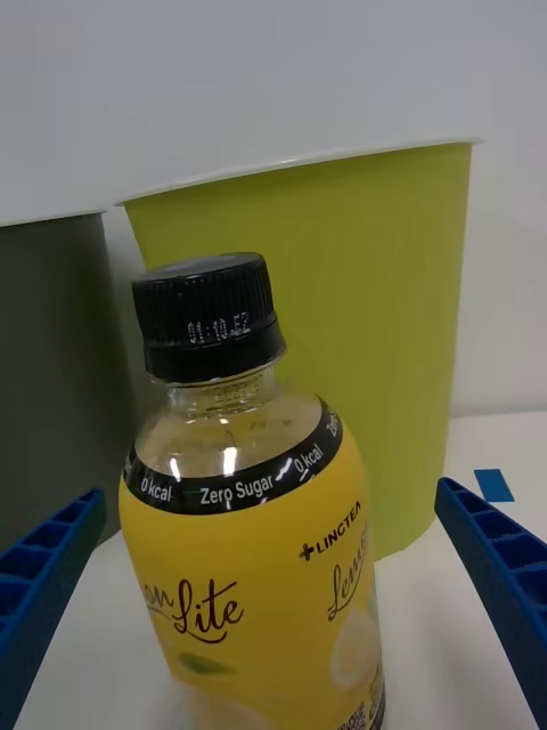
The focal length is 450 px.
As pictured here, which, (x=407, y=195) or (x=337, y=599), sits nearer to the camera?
(x=337, y=599)

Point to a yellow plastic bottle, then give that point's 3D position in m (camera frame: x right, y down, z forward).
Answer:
[256,548], at (-0.003, 0.035, 0.086)

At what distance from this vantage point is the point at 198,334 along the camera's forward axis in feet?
0.28

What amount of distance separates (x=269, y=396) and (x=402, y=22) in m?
0.33

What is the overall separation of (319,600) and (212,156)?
34.4cm

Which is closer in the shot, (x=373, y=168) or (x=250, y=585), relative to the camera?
(x=250, y=585)

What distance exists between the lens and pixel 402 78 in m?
0.32

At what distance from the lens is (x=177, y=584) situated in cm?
9.1

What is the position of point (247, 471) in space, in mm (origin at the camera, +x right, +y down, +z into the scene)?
(-5, 21, 89)

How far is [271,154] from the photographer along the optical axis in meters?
0.35

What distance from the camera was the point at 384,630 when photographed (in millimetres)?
232

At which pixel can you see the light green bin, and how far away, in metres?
[343,342], 0.212 metres

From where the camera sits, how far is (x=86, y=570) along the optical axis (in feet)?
1.01

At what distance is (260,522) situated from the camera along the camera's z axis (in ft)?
0.28

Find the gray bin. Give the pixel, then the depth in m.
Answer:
(51, 365), 0.280 m

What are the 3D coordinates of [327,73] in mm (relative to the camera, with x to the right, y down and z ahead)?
(40, -213, 322)

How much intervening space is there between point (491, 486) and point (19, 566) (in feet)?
1.01

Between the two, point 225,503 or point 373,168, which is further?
point 373,168

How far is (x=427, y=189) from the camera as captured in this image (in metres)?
0.19

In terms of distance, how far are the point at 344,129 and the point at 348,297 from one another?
7.89 inches
